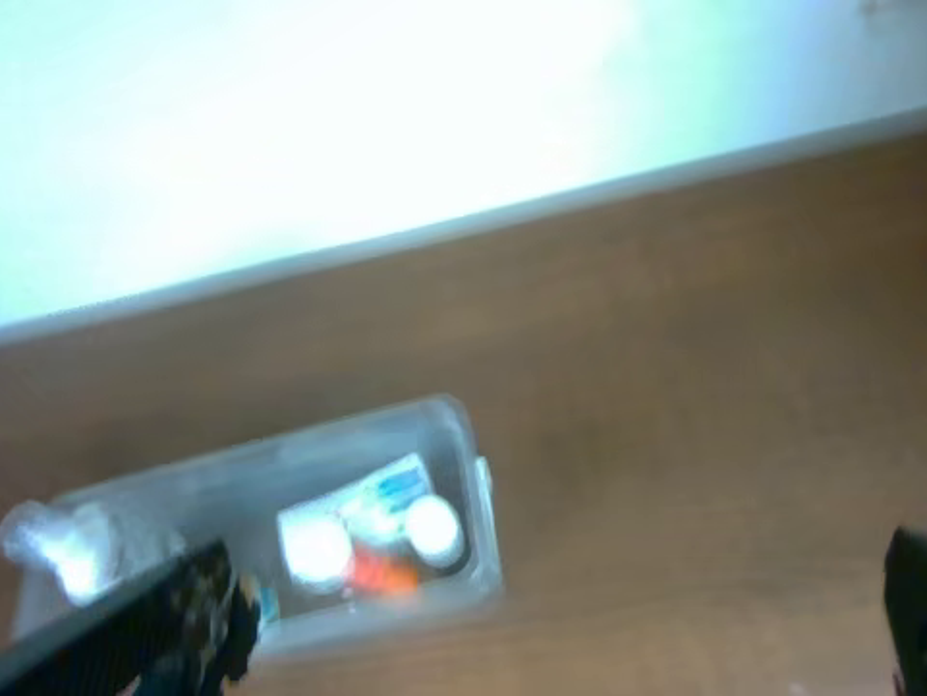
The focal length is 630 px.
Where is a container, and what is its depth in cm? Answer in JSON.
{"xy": [217, 493], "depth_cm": 49.7}
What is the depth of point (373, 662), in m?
0.461
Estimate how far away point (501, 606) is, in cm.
46.6
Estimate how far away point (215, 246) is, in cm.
65.6
